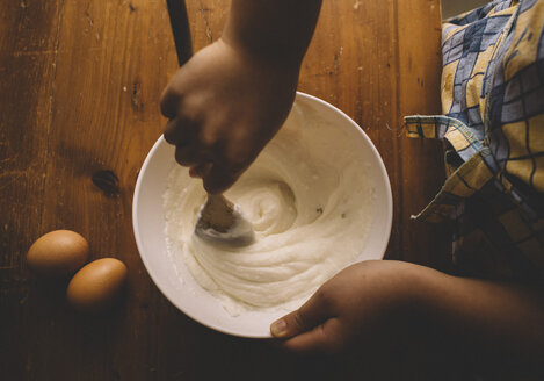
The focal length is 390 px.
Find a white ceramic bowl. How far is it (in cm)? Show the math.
Pixel: (188, 286)
Edge pixels: (144, 263), (385, 177)
Apparent size = sqrt((385 - 144)^2 + (263 - 177)^2) = 256 px
True size ≈ 22.2 cm
Distance from the camera = focal length * true size / apparent size = 390 * 22.2 / 256 = 33.8 cm
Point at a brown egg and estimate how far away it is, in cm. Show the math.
Pixel: (58, 253)
Edge pixels: (27, 261), (88, 245)
Apparent size = sqrt((88 - 27)^2 + (261 - 245)^2) = 63 px
True size ≈ 5.9 cm
Distance from the camera = focal length * true size / apparent size = 390 * 5.9 / 63 = 36.5 cm
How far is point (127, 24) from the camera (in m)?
0.41
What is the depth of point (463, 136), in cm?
31.9
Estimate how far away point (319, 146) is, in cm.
39.1
